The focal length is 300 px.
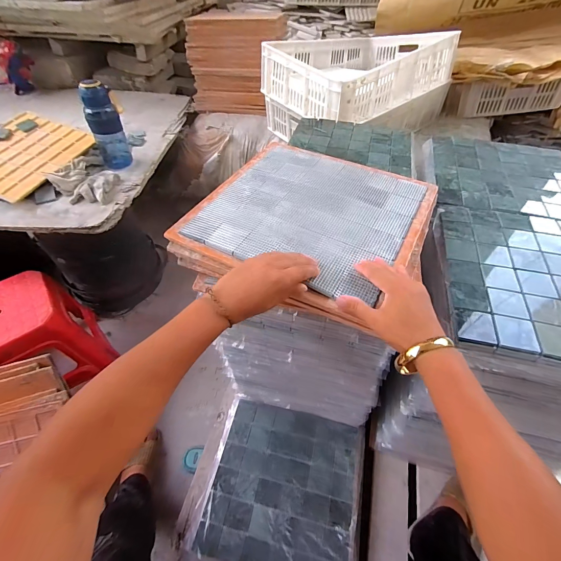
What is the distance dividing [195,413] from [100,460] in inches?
31.07

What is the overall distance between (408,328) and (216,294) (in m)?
0.218

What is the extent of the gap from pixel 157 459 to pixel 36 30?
5.169ft

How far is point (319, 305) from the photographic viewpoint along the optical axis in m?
0.394

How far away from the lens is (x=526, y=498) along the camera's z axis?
0.758 feet

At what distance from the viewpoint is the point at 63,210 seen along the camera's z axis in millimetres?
818

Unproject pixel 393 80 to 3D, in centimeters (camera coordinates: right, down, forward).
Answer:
(33.4, -59.4, 90.2)

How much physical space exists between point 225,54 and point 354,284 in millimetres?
1171

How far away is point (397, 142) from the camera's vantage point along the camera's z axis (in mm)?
784

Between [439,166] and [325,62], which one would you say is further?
[325,62]

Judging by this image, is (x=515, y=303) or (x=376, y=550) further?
(x=376, y=550)

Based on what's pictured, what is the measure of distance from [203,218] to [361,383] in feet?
1.364

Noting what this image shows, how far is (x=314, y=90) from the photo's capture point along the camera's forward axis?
88.8 cm

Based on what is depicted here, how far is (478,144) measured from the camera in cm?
75.4

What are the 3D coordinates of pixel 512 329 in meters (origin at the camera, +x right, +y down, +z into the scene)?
(0.317, 0.067, 0.414)

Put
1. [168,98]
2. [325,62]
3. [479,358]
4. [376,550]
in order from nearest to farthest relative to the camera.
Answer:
[479,358] < [376,550] < [325,62] < [168,98]

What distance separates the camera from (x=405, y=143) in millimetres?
774

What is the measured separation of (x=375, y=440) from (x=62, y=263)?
1099 millimetres

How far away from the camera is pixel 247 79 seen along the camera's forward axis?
1.212 m

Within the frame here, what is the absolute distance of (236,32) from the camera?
42.88 inches

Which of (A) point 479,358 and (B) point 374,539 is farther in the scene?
(B) point 374,539

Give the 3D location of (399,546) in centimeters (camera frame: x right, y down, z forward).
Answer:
(26.0, 58.1, 66.4)

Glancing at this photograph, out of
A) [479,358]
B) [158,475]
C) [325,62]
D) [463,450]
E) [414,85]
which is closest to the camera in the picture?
[463,450]
